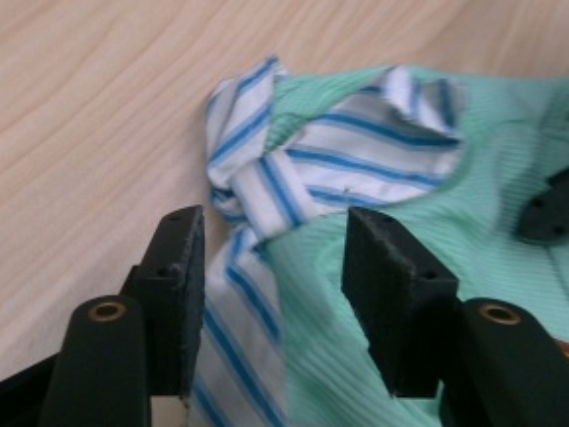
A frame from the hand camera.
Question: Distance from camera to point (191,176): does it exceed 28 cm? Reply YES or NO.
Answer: NO

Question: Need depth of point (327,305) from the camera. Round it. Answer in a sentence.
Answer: The depth is 12 cm.

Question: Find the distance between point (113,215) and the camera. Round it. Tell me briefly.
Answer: About 15 cm from the camera.

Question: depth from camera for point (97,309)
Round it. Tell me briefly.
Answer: Looks like 7 cm.

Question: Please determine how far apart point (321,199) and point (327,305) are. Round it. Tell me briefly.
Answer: Somewhere around 5 cm.

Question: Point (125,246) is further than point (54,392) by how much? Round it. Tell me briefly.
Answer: 10 cm.

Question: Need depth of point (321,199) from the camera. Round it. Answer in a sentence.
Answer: Point (321,199) sits about 15 cm away.

